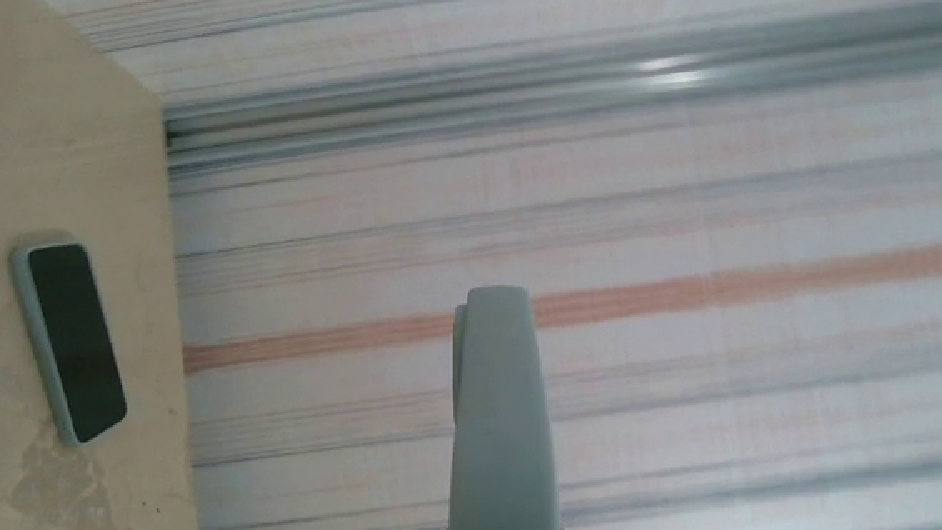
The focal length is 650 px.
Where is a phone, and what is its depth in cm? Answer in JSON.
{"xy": [54, 272], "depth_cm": 46.9}
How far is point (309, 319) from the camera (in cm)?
73.4
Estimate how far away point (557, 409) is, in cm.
72.2
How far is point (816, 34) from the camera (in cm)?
70.5
